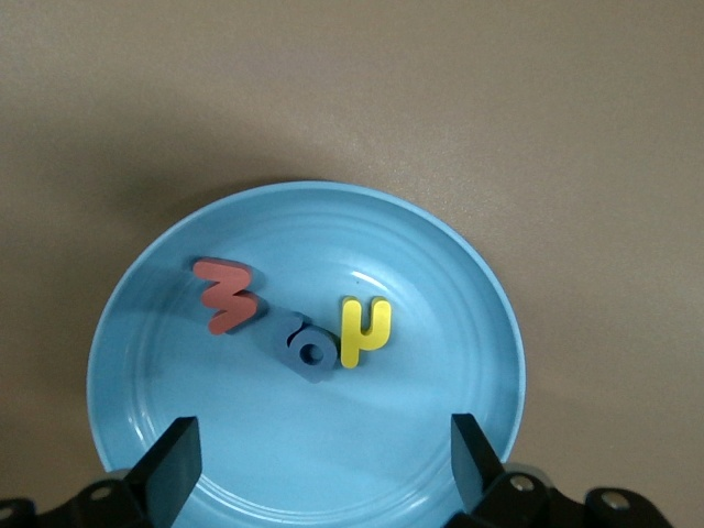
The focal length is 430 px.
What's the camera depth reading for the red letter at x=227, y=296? around 7.6 in
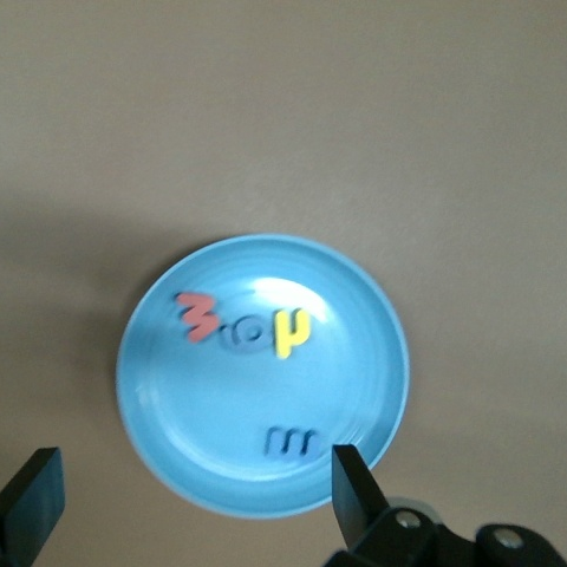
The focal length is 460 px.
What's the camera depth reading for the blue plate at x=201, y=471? around 12.7 in
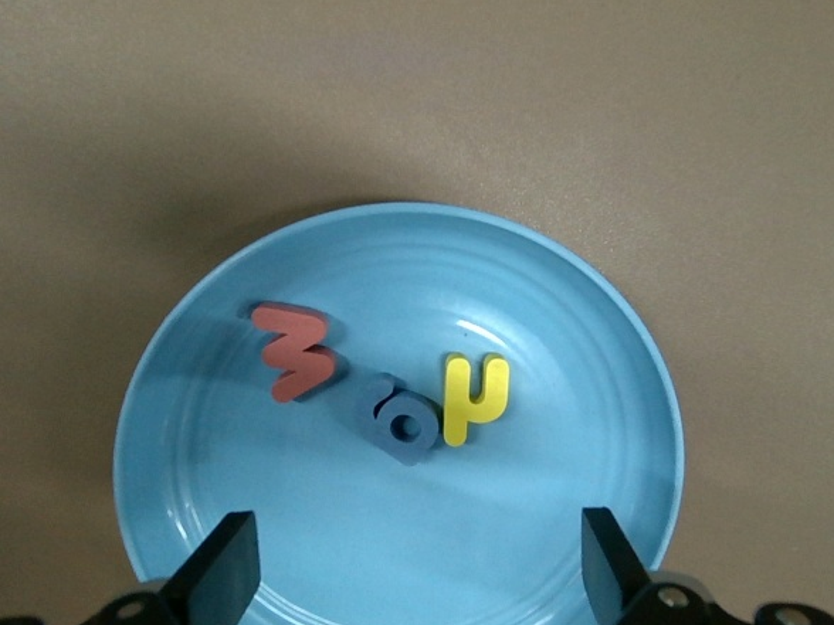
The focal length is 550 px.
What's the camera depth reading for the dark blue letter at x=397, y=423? around 8.0 in
